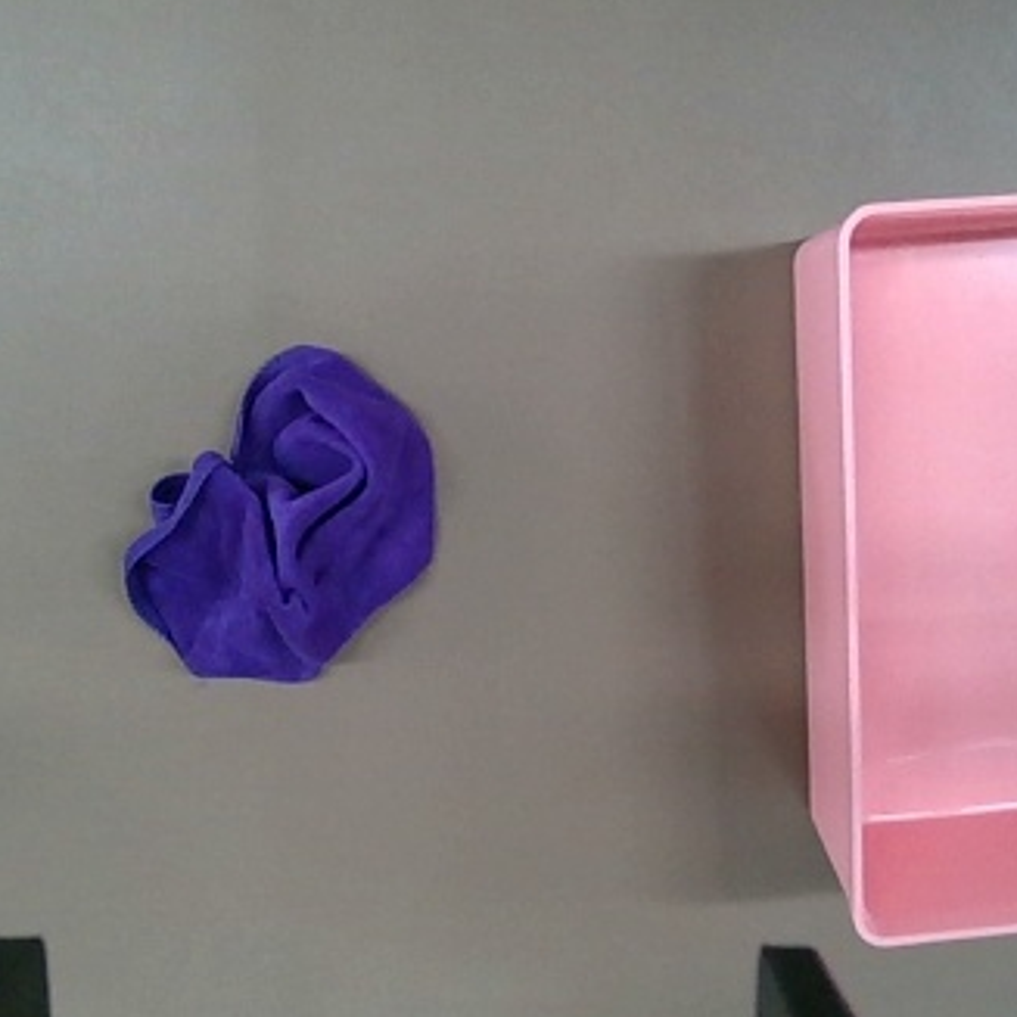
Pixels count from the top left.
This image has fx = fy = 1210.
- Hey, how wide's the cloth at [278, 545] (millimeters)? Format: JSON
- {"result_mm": 107}
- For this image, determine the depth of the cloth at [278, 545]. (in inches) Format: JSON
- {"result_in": 22}
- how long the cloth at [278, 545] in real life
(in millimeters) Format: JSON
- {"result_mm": 160}
